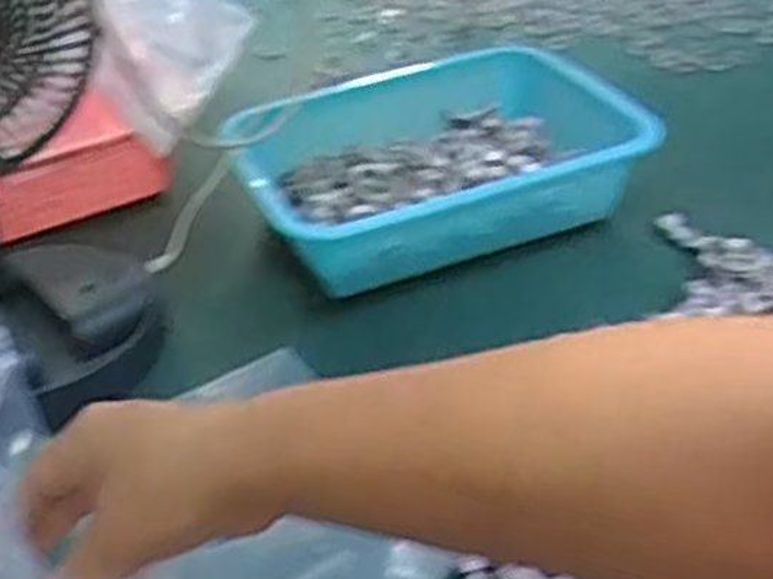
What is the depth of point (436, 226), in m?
0.697
